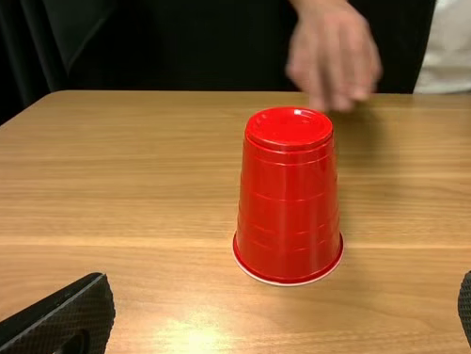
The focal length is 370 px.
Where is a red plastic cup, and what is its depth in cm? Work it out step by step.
Position in the image: (289, 239)
Opposite edges: (288, 107), (288, 284)
Size in the image = 284 - 107 = 177 px
Actual size ~ 13.5 cm
Depth = focal length * actual size / size in the image = 370 * 13.5 / 177 = 28.2 cm
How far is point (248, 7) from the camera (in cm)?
60.8
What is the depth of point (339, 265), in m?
0.299
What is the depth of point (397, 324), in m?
0.254
